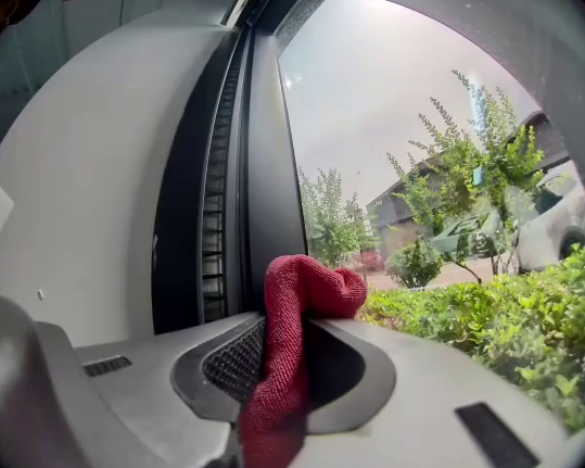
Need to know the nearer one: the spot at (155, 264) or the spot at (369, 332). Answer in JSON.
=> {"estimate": "spot at (369, 332)"}
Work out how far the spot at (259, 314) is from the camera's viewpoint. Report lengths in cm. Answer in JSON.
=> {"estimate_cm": 9.4}
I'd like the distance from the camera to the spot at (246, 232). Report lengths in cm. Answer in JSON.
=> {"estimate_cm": 11.4}
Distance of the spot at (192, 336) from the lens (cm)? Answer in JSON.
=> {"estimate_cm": 5.8}
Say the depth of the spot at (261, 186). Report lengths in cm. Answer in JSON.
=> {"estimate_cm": 13.2}
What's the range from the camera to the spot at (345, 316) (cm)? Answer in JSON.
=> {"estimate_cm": 9.6}
